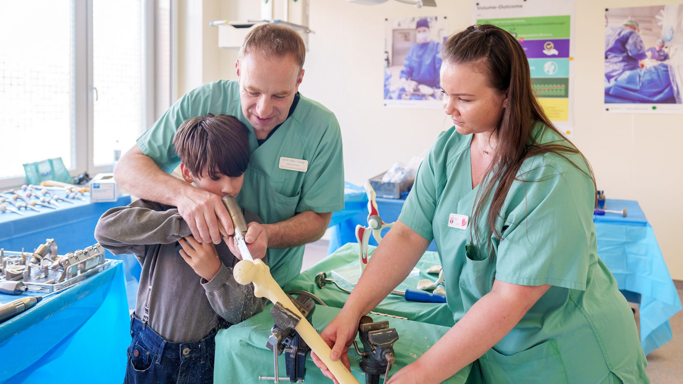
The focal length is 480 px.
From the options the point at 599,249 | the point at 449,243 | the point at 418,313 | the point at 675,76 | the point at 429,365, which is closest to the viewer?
the point at 429,365

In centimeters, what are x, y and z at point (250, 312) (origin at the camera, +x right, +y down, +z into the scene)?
(-24, 32, 125)

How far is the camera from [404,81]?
4.42 m

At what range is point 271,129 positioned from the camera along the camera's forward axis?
1518 mm

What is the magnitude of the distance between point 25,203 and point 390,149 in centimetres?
299

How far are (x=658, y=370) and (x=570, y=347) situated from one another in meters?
2.18

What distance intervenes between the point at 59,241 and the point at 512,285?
244cm

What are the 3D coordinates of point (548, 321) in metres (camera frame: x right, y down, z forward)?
(0.46, 0.29, 1.07)

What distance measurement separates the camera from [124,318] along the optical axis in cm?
180

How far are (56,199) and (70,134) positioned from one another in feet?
2.98

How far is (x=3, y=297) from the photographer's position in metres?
1.34

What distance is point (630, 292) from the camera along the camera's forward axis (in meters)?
3.10

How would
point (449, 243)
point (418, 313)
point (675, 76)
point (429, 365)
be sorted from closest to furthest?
point (429, 365) < point (449, 243) < point (418, 313) < point (675, 76)

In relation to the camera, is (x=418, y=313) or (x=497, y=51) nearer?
(x=497, y=51)

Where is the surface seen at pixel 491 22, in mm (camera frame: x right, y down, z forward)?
(1300, -1474, 4145)

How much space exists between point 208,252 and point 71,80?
9.34ft

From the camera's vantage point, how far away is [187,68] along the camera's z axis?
4.47 metres

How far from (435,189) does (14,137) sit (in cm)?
294

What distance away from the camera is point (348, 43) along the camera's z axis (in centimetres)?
455

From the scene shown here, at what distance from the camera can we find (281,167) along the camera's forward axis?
1.50 meters

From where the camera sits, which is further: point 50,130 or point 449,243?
point 50,130

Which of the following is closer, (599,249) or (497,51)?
(497,51)

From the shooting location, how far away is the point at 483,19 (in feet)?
13.7
